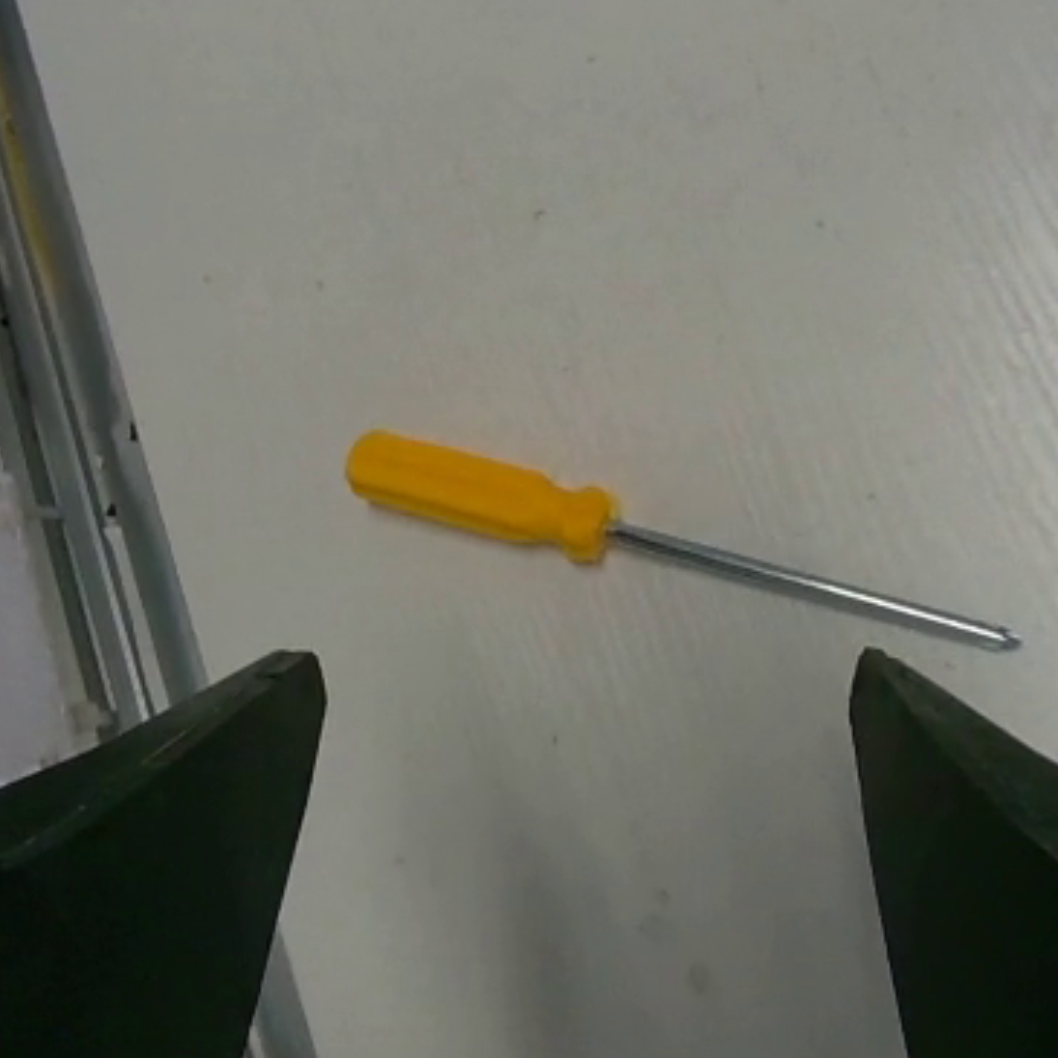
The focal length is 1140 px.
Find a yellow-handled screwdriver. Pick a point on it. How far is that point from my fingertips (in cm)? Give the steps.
Where the fingertips would meet: pixel (584, 683), depth: about 14.9 cm
Yellow-handled screwdriver: pixel (473, 494), depth: about 27.4 cm
Forward = object depth - fingertip depth = 27.4 - 14.9 = 12.5 cm
Right of the fingertips: about -3.2 cm
Down from the fingertips: about -3.2 cm
Distance = sqrt(forward^2 + right^2 + down^2) = sqrt(12.5^2 + (-3.2)^2 + (-3.2)^2) = 13.3 cm
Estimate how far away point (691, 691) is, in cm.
26.6
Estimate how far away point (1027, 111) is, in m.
0.251
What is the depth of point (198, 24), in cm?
32.9
